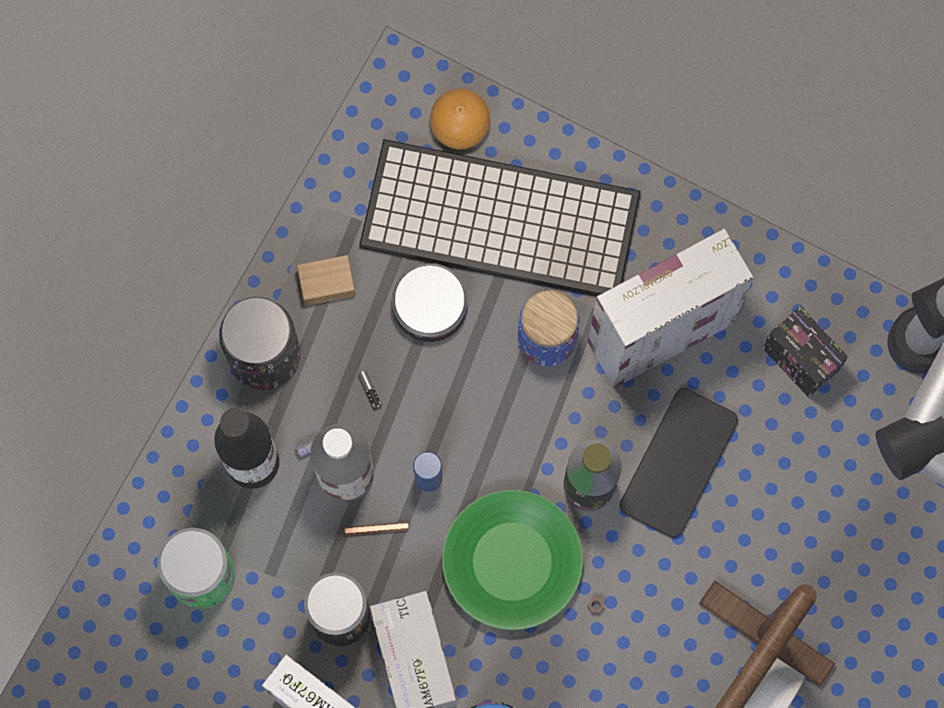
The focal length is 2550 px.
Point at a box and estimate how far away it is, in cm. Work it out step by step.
Position in the image: (413, 653)
Edges: (384, 663), (442, 648)
Size in the image = √((442 − 384)² + (663 − 648)²) = 60 px
True size ≈ 6.4 cm
Distance from the camera = focal length × true size / size in the image = 2550 × 6.4 / 60 = 272.0 cm
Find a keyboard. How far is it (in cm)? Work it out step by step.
Position in the image: (499, 218)
Edges: (370, 193), (629, 245)
Size in the image = √((629 − 370)² + (245 − 193)²) = 264 px
True size ≈ 30.0 cm
Distance from the camera = focal length × true size / size in the image = 2550 × 30.0 / 264 = 289.8 cm
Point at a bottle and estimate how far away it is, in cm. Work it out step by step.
Position in the image: (342, 462)
Edges: (314, 469), (371, 456)
Size in the image = √((371 − 314)² + (469 − 456)²) = 58 px
True size ≈ 6.2 cm
Distance from the camera = focal length × true size / size in the image = 2550 × 6.2 / 58 = 272.6 cm
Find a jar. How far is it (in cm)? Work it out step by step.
Position in the image: (260, 343)
Edges: (224, 354), (295, 331)
Size in the image = √((295 − 224)² + (354 − 331)²) = 75 px
True size ≈ 8.1 cm
Distance from the camera = focal length × true size / size in the image = 2550 × 8.1 / 75 = 275.4 cm
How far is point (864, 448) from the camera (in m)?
2.855
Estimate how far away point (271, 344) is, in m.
2.755
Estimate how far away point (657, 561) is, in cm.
282.6
